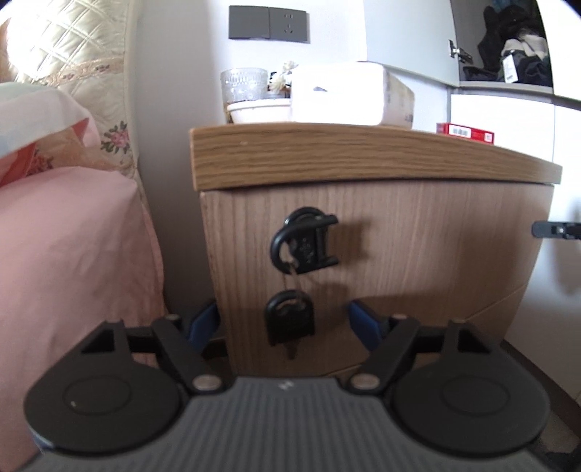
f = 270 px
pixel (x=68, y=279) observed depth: 12.3cm
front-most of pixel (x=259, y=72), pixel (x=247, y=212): pixel (x=247, y=212)
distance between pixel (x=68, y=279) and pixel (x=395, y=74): 76.5cm
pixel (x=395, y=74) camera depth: 56.7cm
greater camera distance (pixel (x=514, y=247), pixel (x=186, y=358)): pixel (x=514, y=247)
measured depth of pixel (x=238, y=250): 12.4cm
